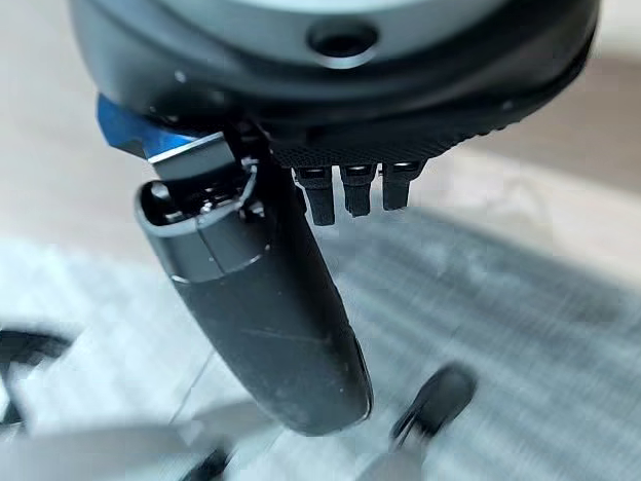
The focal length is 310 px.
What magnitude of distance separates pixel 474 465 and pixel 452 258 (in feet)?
1.152

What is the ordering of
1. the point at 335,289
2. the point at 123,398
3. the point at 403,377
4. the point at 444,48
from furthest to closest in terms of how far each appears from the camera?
the point at 123,398 > the point at 403,377 > the point at 335,289 > the point at 444,48

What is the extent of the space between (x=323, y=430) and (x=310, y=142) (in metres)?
0.083

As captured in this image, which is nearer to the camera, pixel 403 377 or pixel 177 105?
pixel 177 105

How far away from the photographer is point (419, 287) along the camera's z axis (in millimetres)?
623

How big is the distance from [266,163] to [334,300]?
4.1 cm

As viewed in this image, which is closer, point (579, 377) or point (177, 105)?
point (177, 105)

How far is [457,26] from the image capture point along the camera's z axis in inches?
1.66

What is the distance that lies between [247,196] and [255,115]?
0.014 m

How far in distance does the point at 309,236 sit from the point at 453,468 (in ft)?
2.036

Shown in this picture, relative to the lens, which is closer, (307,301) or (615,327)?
(307,301)

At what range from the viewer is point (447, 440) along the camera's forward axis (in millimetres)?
526

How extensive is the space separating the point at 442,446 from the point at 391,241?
1.266 ft

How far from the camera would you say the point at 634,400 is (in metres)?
0.452

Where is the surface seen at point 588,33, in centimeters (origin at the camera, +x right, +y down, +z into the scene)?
(3.7, -2.9, 4.4)

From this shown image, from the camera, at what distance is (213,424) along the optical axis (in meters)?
0.332

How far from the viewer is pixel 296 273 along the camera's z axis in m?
0.072

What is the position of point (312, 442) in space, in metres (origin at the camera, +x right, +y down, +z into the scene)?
(-0.015, 0.405, 0.617)

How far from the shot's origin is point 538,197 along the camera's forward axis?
1.619ft

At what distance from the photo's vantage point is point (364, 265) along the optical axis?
0.686 meters

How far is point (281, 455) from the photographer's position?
636 mm

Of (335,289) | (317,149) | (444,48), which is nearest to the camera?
(444,48)

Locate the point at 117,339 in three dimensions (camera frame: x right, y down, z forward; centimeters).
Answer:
(-63.5, 31.1, 97.9)
